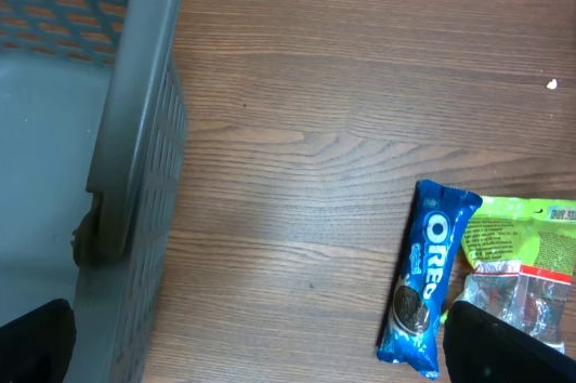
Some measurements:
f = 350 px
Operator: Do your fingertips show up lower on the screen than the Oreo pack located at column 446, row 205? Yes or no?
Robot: yes
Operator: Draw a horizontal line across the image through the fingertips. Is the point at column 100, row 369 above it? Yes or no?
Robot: no
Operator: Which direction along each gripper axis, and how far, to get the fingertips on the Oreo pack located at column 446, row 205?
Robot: 20 centimetres to the right, 10 centimetres down, 25 centimetres forward
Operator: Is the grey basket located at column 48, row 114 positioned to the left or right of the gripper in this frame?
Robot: left
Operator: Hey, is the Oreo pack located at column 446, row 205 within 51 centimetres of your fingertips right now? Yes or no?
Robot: yes
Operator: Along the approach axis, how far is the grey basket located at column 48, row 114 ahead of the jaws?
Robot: roughly 31 centimetres
